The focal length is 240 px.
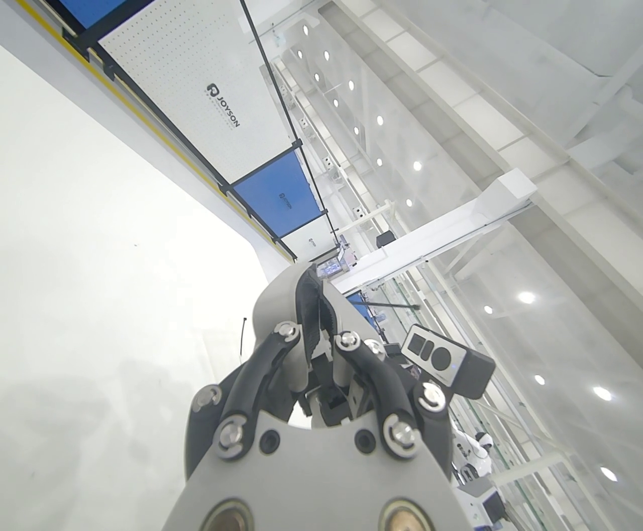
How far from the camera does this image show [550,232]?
8.548 ft

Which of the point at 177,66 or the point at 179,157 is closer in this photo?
the point at 177,66

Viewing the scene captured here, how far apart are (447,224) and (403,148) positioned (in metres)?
2.090

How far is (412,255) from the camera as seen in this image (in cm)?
316.4

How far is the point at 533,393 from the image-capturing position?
3653mm

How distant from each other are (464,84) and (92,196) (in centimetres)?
417.7

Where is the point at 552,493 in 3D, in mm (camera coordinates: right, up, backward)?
(4027, -3602, -3503)

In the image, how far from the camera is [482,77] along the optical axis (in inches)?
104.84

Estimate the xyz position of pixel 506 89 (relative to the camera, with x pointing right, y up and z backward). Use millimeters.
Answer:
(2159, 2165, -2481)

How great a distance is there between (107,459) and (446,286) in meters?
5.291

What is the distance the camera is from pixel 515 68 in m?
2.308

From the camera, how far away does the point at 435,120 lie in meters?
3.435

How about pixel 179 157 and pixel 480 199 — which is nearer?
pixel 179 157

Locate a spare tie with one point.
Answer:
(242,335)

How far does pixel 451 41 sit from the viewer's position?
109.83 inches

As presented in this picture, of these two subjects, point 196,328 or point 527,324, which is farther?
point 527,324

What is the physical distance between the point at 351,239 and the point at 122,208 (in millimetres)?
4932

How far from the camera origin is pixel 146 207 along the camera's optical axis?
0.357 meters
